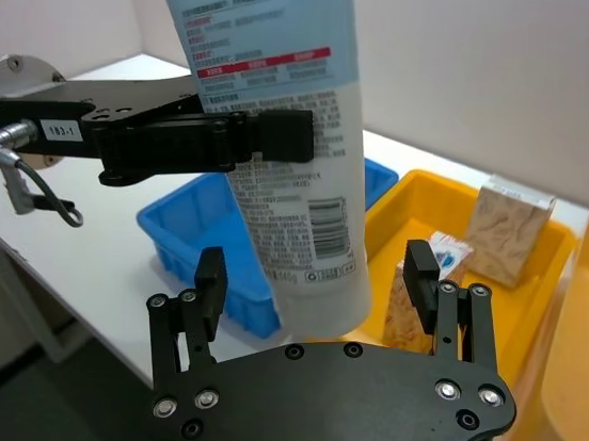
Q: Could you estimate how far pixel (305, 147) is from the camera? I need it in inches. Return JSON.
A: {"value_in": 6.1}
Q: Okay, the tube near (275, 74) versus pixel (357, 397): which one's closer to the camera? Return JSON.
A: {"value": "pixel (357, 397)"}
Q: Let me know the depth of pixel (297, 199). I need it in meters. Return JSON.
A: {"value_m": 0.177}
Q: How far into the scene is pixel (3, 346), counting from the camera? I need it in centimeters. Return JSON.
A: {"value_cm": 100.2}
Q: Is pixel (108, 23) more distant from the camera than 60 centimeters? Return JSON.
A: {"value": true}
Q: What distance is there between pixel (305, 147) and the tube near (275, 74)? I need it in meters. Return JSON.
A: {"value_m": 0.028}
